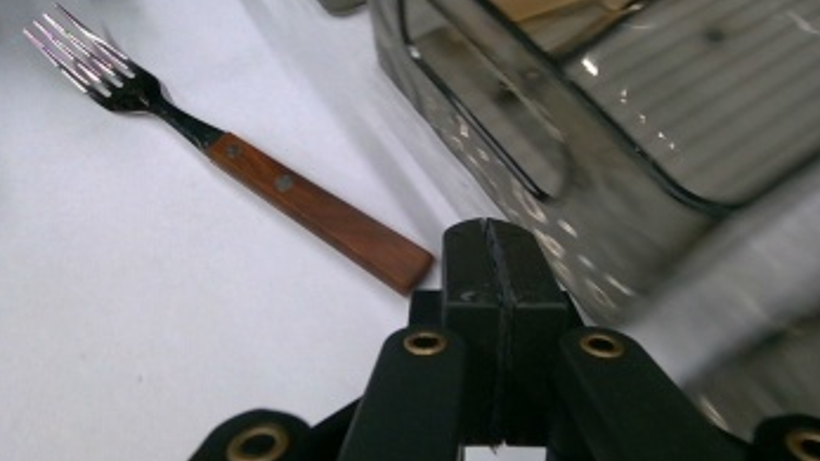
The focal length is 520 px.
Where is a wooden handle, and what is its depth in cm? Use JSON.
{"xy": [372, 244], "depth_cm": 16.9}
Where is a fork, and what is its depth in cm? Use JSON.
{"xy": [93, 62], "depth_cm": 23.2}
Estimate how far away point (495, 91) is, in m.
0.213
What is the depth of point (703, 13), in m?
0.229
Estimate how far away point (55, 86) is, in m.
0.228
